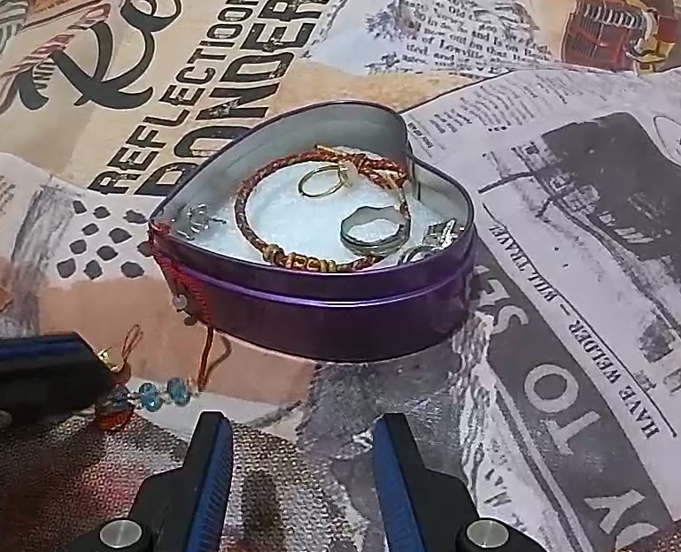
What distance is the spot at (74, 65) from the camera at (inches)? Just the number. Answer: 11.8
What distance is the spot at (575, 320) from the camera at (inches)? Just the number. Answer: 6.3
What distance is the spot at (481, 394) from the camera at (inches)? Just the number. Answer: 5.8
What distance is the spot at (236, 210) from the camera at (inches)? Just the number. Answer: 6.9
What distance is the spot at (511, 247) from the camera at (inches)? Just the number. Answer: 7.4
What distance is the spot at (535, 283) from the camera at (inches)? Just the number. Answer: 6.9
